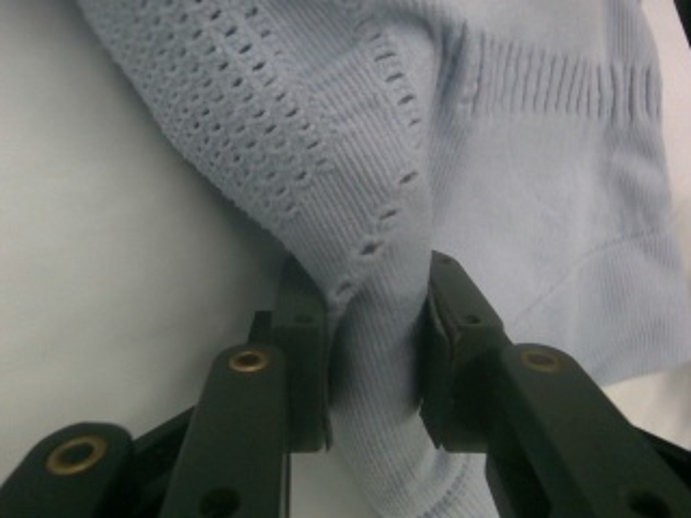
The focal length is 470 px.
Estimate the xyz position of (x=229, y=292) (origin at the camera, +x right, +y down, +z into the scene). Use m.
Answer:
(-0.029, 0.008, 0.115)

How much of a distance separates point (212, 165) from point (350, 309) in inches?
1.37

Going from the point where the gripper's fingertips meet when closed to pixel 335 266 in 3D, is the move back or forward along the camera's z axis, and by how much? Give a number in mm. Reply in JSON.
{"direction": "back", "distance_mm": 35}

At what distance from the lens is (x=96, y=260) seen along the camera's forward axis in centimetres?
9.7

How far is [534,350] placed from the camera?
0.07m

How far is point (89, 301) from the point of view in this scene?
3.73 inches

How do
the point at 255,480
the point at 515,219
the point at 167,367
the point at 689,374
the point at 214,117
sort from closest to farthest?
the point at 255,480 < the point at 214,117 < the point at 167,367 < the point at 515,219 < the point at 689,374

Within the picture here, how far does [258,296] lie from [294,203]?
1.86 inches

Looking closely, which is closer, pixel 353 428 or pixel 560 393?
pixel 560 393

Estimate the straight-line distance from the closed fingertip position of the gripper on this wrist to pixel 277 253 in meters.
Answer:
0.02

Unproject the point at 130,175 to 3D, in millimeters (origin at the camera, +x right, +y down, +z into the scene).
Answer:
(-49, -19, 104)

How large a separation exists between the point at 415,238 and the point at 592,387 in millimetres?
34

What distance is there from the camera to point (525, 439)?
0.06m

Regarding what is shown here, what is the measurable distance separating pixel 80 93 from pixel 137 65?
3.2 cm

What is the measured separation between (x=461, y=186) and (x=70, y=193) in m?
0.10

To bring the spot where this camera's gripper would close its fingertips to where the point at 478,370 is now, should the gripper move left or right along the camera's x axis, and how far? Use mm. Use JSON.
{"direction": "right", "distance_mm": 18}

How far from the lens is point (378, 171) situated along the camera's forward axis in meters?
0.08

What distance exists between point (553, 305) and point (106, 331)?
14.3 cm

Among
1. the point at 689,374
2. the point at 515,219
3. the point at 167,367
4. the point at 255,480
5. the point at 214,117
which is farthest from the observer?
the point at 689,374

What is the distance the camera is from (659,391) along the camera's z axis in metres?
0.26

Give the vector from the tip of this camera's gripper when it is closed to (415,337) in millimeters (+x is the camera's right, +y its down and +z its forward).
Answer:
(9, 7, -28)

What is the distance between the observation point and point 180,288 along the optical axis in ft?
0.35

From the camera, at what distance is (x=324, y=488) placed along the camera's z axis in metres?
0.12

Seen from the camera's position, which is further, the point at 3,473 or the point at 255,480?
the point at 3,473

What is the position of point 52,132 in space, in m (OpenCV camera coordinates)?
(-0.062, -0.027, 0.096)

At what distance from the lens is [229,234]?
11.7 cm

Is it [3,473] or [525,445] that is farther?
[3,473]
